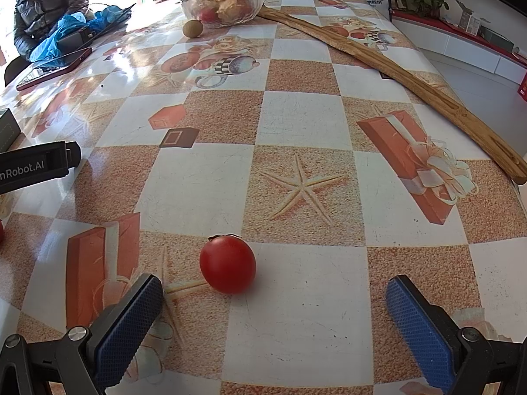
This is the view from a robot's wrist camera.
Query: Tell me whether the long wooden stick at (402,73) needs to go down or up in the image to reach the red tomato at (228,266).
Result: Down.
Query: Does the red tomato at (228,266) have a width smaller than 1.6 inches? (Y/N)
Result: Y.
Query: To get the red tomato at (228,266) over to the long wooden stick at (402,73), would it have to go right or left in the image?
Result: Right.
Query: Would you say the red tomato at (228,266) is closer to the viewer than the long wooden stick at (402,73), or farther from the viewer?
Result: Closer.
